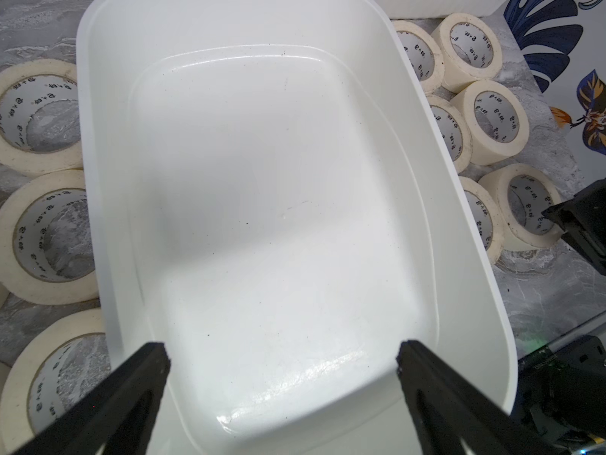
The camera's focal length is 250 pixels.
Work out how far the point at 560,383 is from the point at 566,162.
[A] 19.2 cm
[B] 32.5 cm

[B]

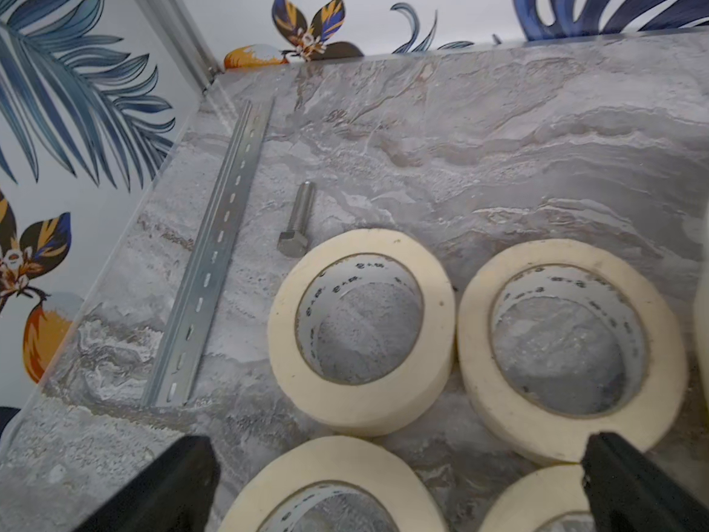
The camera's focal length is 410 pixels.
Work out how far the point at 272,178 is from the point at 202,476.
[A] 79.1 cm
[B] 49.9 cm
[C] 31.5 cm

[C]

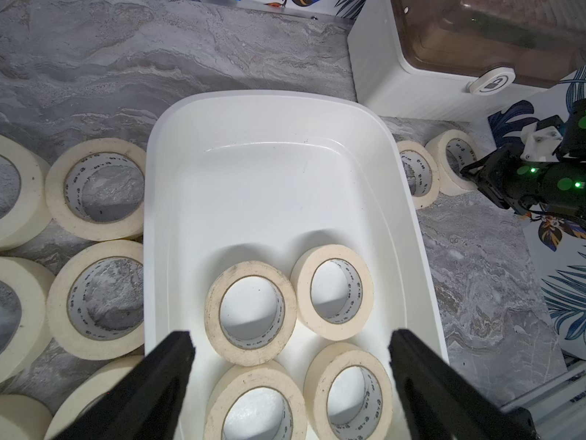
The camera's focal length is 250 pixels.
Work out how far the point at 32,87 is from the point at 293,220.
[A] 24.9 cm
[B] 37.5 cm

[B]

